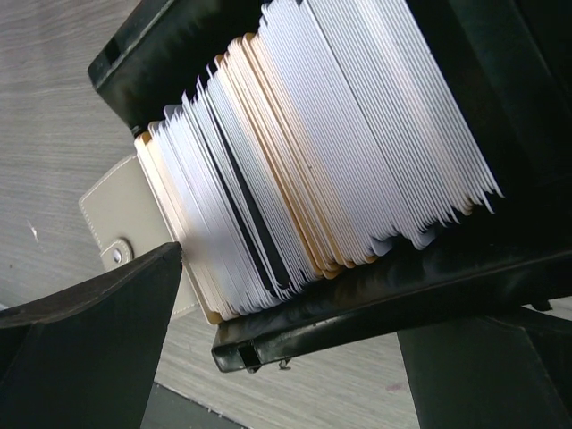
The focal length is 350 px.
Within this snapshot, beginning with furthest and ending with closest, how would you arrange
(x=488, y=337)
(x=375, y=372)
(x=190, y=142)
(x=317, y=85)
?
1. (x=375, y=372)
2. (x=190, y=142)
3. (x=317, y=85)
4. (x=488, y=337)

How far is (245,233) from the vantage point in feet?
0.423

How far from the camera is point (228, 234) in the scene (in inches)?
5.05

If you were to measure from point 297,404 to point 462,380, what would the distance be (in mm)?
148

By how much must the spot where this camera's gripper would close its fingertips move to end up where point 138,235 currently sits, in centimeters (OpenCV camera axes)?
(-9.1, -0.4, 7.1)

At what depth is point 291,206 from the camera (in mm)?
113

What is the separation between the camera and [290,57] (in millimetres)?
103

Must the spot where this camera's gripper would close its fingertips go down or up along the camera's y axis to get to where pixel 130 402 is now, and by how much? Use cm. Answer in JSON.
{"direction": "down", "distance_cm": 3.9}

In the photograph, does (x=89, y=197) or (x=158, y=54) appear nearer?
(x=158, y=54)

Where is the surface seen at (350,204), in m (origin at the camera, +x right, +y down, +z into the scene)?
(0.019, -0.003, 0.103)

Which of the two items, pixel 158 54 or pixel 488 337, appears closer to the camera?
pixel 488 337

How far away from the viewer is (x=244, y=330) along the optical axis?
12.4 centimetres

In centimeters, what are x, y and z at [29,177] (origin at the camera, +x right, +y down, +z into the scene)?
(-23.1, -3.3, 31.0)

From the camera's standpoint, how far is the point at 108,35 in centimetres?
22.8

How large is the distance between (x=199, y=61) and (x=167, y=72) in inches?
0.48

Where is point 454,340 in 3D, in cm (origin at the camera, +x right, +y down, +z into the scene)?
(4.3, 3.2, 8.9)

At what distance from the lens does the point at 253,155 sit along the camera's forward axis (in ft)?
0.380

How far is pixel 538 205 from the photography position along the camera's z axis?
81 millimetres

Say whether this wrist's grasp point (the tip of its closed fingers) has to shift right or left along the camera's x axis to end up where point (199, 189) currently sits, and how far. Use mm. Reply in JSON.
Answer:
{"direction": "left", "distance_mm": 30}

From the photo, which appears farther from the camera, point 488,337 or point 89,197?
point 89,197

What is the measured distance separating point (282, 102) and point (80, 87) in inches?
8.46

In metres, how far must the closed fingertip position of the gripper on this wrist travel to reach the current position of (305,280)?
0.034

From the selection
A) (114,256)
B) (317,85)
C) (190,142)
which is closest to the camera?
(317,85)

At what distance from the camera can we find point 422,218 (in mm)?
93

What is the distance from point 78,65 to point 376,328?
0.271 m

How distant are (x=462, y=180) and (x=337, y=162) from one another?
3.4cm

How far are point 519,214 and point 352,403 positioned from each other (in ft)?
0.487
